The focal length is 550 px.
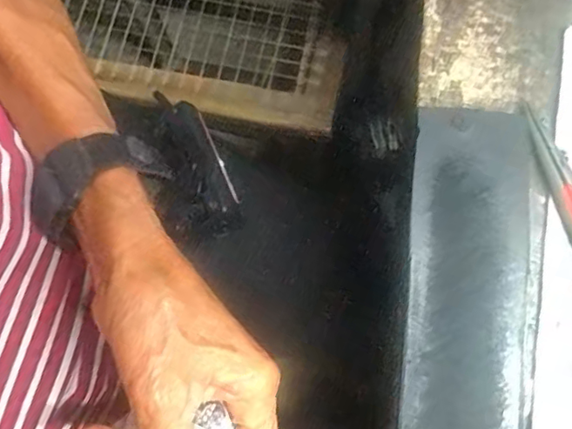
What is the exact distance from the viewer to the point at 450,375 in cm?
25.5

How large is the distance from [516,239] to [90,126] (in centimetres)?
20.8

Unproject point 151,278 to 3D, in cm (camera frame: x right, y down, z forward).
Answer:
(-5.2, 2.4, 21.7)

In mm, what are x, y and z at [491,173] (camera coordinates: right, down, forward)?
(106, -21, 278)

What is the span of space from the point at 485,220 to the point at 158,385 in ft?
0.562

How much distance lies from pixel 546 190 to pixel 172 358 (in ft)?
0.674

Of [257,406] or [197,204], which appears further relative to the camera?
[197,204]

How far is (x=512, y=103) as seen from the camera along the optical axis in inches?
11.71

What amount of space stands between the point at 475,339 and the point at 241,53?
351mm

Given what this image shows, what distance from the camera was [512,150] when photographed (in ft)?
0.919

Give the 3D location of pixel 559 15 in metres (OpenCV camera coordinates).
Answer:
(0.157, -0.115, 0.309)

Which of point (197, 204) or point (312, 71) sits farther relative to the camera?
point (312, 71)

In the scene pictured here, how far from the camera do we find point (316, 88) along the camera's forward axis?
1.617 feet

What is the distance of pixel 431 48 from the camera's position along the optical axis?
1.009 feet

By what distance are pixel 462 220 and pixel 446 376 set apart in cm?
7.6

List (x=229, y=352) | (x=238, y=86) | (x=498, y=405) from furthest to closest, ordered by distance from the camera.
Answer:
(x=238, y=86), (x=498, y=405), (x=229, y=352)

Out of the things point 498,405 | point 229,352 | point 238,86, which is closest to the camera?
point 229,352

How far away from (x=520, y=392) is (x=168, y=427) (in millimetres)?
160

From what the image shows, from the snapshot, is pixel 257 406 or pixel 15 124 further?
pixel 15 124

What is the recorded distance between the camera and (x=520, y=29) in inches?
12.23

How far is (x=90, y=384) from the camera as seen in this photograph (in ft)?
1.019

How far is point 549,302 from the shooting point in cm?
27.3

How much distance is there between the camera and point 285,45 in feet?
1.657
